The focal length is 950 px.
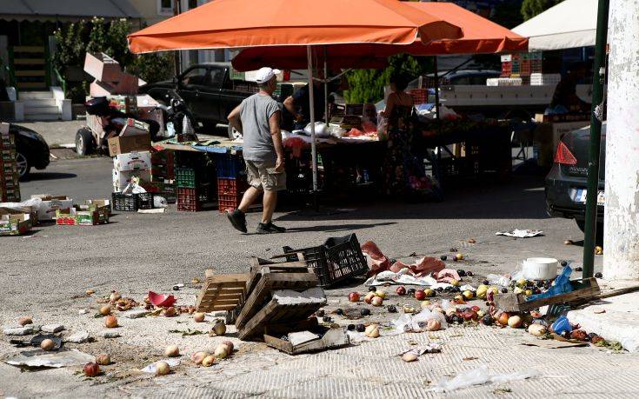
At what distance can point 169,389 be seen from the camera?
18.1 feet

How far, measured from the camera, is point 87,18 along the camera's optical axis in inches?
1145

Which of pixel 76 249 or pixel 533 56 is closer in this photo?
pixel 76 249

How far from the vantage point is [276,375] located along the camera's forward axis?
18.9 ft

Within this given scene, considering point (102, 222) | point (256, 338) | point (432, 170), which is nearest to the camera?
point (256, 338)

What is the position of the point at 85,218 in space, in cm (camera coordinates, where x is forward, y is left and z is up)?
(1238, 306, -25)

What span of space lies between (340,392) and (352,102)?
22.3m

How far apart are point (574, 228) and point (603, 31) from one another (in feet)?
15.9

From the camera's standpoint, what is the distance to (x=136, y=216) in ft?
43.5

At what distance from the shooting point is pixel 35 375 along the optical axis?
5.85 meters

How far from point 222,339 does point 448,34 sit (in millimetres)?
6986

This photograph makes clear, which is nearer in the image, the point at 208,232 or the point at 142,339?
the point at 142,339

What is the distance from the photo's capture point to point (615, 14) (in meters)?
7.52

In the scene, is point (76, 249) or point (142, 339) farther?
point (76, 249)

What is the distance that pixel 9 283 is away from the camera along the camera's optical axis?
870cm

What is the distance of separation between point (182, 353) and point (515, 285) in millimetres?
3140

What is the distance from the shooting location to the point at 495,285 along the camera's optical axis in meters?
8.22

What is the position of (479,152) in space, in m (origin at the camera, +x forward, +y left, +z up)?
(16.56, -2.80, 0.82)

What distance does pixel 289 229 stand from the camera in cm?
1166

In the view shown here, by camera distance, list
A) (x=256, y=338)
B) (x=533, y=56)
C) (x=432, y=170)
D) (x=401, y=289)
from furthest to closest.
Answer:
(x=533, y=56), (x=432, y=170), (x=401, y=289), (x=256, y=338)

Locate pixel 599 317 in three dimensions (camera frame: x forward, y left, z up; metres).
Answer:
(6.62, -1.96, -0.83)

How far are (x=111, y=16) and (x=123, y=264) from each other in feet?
70.9

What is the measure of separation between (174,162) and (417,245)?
5.01m
